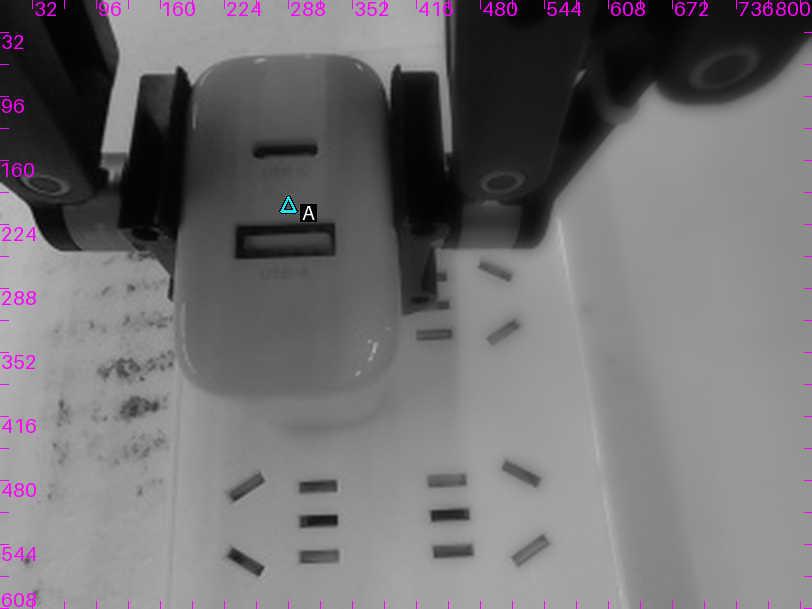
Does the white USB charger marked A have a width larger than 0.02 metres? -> Yes.
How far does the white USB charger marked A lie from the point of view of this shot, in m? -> 0.077 metres.
